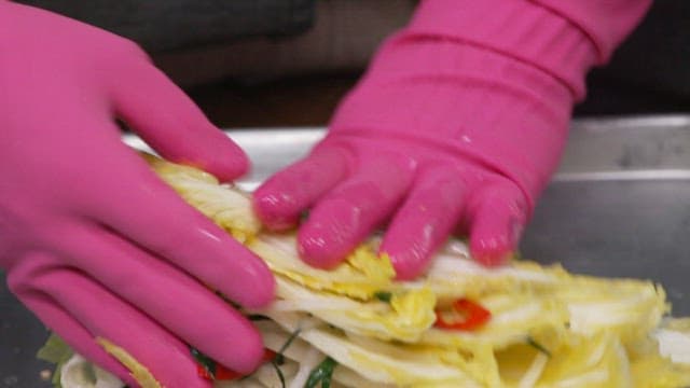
how wide the red chili pepper slice at (468, 316) is?
around 14 mm
